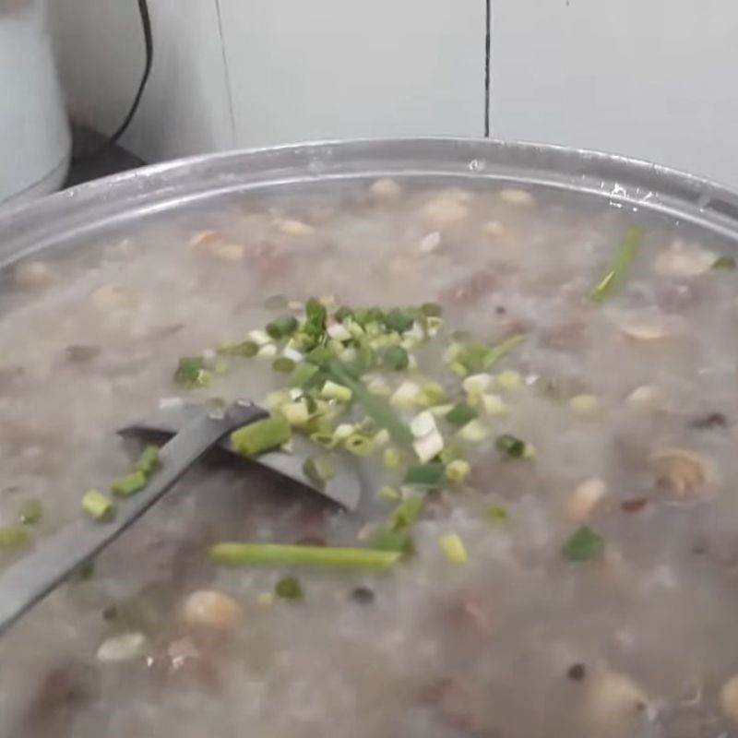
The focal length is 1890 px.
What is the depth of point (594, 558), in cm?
65.1
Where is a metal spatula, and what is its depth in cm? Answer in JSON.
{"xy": [269, 460], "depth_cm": 67.5}
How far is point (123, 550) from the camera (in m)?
0.663
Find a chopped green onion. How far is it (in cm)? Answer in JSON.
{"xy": [302, 556], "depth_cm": 64.7}
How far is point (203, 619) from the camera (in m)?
0.633
